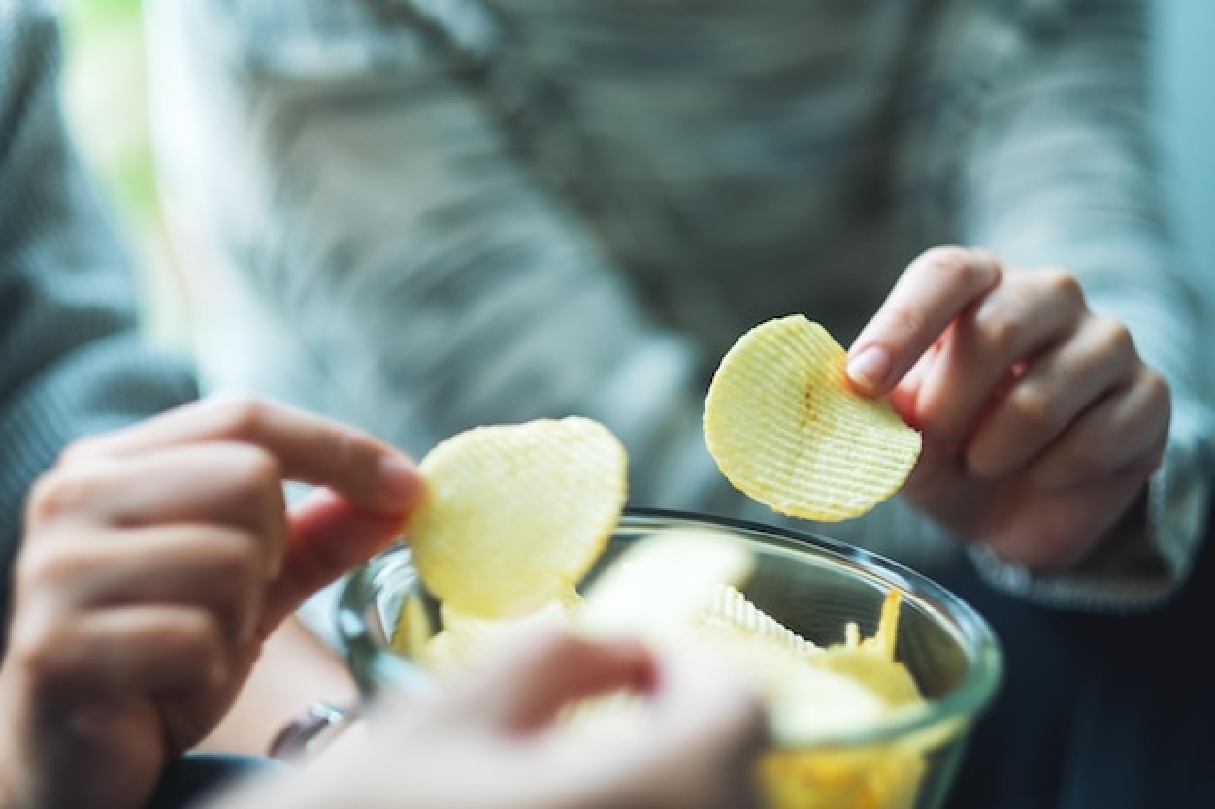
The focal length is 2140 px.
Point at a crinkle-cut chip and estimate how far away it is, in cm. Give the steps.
Pixel: (802, 425)
Endpoints: (726, 355), (884, 499)
Apparent size = √((884 - 726)² + (499 - 355)²) = 214 px
Actual size ≈ 5.9 cm
Depth = focal length · actual size / apparent size = 2140 · 5.9 / 214 = 59.0 cm
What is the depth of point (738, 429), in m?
0.589
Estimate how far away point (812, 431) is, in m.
0.605
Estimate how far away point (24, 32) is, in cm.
86.7
